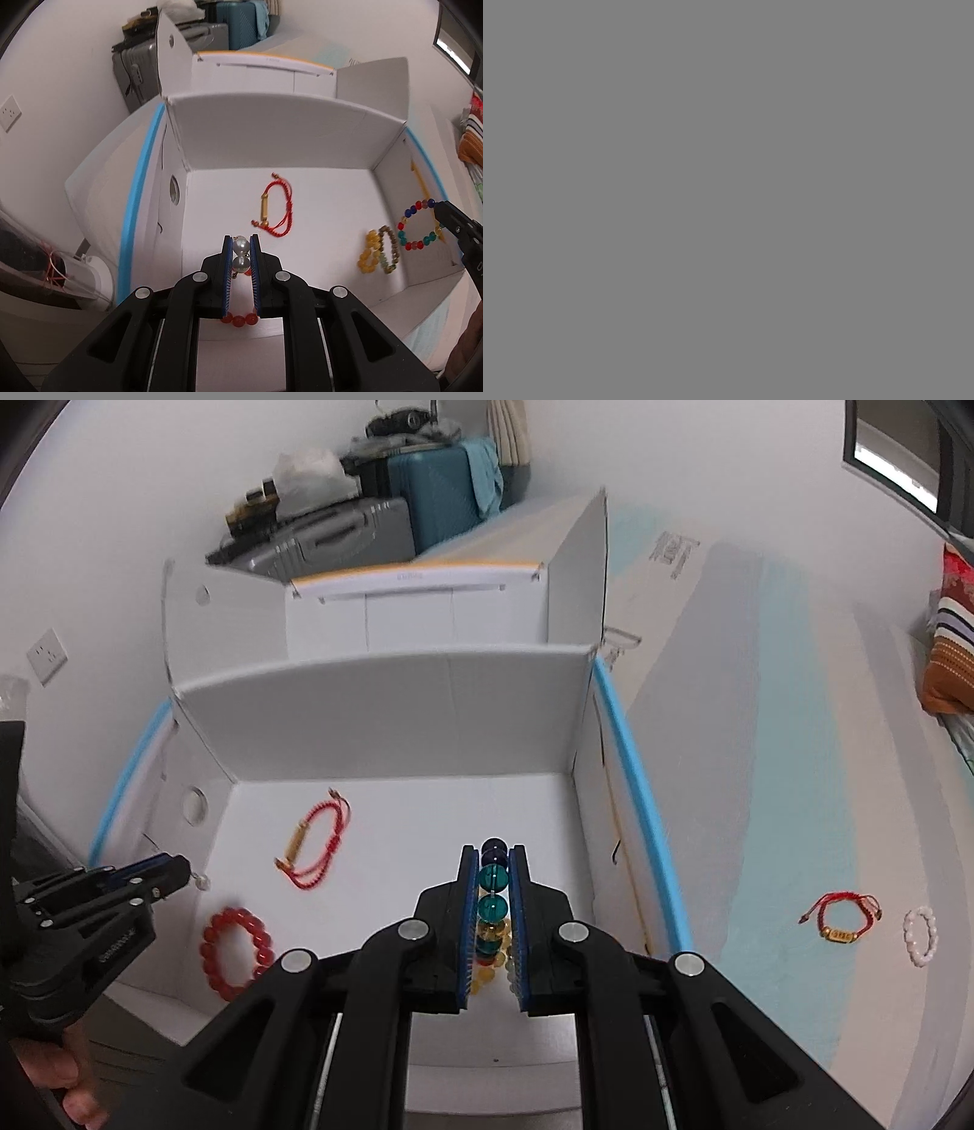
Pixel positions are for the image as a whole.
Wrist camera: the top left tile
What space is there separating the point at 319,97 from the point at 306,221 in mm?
153

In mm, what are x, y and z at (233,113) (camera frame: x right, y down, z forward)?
(-7, -90, 182)

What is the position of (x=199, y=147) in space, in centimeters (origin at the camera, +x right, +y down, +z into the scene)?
(-5.1, -6.4, 22.1)

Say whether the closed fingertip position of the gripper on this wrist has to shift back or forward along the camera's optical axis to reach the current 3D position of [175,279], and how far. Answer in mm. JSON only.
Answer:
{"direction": "forward", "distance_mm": 40}

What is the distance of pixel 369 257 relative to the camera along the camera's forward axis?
0.199 meters

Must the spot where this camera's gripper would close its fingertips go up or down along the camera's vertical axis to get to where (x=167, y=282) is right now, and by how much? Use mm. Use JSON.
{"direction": "down", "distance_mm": 41}

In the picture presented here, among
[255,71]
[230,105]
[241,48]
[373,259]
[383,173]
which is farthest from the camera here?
[241,48]

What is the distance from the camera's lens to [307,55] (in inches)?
23.87

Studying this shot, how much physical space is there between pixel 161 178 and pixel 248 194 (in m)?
0.122

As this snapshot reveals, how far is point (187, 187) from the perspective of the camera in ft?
0.807

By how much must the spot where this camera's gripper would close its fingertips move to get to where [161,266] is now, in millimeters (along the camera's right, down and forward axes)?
(-66, 22, 8)

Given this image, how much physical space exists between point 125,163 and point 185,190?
131 mm

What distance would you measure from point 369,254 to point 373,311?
0.085 meters

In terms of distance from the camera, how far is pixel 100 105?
0.509 metres

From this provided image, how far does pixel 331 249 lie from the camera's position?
21.0cm

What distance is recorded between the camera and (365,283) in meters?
0.186

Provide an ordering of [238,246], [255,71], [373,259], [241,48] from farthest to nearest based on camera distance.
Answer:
[241,48] > [255,71] > [373,259] > [238,246]

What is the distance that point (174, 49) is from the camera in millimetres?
177

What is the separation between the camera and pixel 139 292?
0.206ft

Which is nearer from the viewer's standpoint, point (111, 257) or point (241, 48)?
point (111, 257)

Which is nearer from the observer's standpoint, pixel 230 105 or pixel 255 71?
pixel 230 105

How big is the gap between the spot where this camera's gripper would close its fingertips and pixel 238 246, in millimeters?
14

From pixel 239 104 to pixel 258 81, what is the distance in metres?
0.239

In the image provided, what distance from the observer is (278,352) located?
15.0 cm

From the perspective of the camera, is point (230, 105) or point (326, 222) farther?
point (326, 222)

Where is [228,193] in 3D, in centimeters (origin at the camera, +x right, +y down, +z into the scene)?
(-1.5, -0.7, 24.3)

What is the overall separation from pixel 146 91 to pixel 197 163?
0.481 meters
